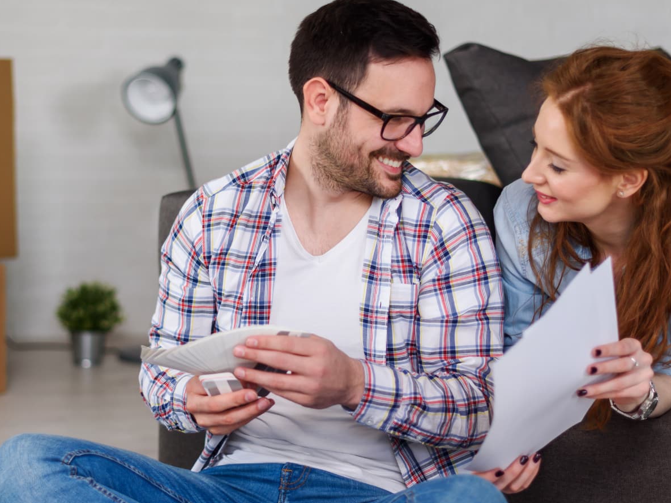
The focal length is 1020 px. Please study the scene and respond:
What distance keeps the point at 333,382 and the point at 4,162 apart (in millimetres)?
2000

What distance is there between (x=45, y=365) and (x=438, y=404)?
2.28 m

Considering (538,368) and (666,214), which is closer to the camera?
(538,368)

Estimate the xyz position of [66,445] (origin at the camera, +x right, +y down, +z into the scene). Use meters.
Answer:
(-0.33, 0.24, 1.25)

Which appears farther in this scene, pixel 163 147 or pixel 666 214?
pixel 163 147

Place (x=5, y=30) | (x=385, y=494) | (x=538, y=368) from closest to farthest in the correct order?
(x=538, y=368) → (x=385, y=494) → (x=5, y=30)

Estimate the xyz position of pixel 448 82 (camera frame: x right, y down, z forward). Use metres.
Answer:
(0.42, -0.63, 3.82)

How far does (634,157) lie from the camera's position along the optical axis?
134 cm

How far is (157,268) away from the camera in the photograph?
3.60m

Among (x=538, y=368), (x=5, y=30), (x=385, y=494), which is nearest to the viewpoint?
(x=538, y=368)

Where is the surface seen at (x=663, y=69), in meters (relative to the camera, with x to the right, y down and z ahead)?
(0.42, -0.23, 1.36)

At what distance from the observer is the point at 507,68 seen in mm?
2049

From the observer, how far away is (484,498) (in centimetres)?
115

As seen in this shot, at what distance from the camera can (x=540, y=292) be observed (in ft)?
4.86

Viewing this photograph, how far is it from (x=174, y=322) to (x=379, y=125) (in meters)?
0.40

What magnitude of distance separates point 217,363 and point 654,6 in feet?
11.0

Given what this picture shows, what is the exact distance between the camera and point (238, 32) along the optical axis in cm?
362

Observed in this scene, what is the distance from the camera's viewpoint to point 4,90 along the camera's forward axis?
2.87 m

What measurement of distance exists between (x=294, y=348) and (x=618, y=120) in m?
0.52

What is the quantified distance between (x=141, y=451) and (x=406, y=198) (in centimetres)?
129

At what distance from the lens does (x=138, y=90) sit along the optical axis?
10.3 ft

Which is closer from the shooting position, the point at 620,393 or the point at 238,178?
the point at 620,393

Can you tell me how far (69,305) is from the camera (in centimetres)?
336
